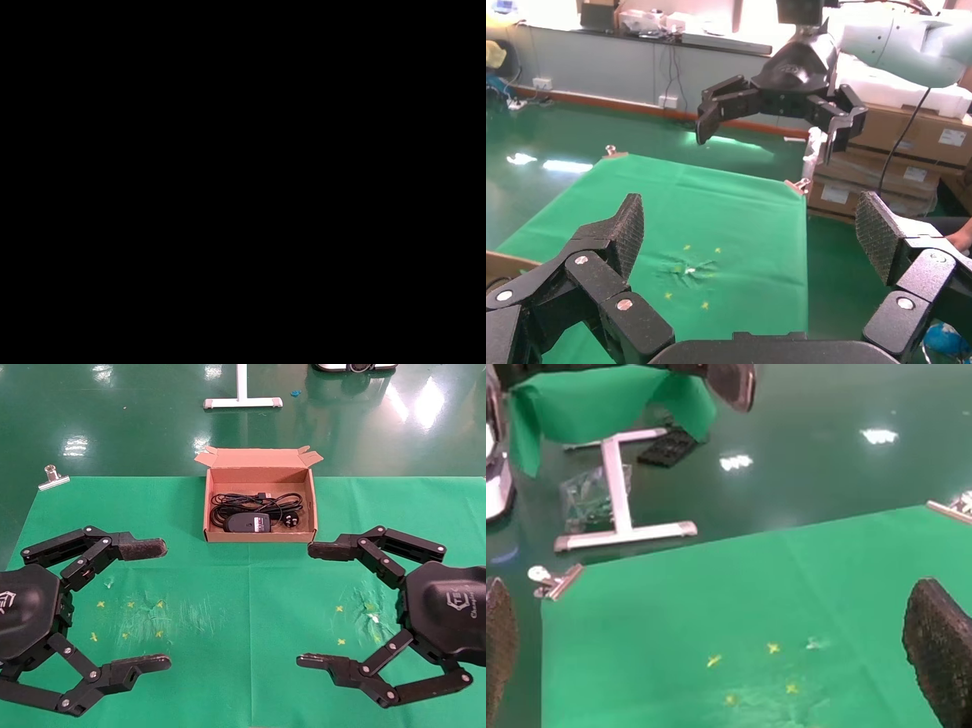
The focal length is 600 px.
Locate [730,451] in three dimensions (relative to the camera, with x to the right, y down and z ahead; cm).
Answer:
(0.1, -42.0, 271.2)

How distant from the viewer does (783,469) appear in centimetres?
254.4

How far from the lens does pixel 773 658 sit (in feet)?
2.17

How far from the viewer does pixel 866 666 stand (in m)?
0.65

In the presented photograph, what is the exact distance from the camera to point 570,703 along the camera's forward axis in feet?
2.00

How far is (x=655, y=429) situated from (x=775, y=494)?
3.233ft

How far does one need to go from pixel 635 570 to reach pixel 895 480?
1.74 meters

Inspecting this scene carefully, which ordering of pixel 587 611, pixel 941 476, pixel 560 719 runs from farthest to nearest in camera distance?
pixel 941 476
pixel 587 611
pixel 560 719

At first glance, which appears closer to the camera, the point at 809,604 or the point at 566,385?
the point at 809,604

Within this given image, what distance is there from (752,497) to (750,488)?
0.07 meters

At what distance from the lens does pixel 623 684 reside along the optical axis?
63.3 cm

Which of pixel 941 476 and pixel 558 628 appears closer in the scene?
pixel 558 628

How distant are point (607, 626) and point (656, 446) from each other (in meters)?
2.28

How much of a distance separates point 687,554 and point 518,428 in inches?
49.79

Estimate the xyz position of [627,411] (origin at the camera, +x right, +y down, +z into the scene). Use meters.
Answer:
(-0.334, -0.436, 1.943)

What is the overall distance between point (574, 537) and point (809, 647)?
1.74m

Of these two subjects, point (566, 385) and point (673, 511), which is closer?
point (566, 385)

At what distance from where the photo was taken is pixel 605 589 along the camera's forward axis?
773 mm

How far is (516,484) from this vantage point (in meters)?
2.77

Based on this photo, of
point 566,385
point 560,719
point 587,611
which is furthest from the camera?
point 566,385

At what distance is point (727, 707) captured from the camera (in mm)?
602

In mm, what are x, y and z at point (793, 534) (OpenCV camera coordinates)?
(89, -16, 875)

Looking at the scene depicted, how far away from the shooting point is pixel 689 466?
268.7 cm
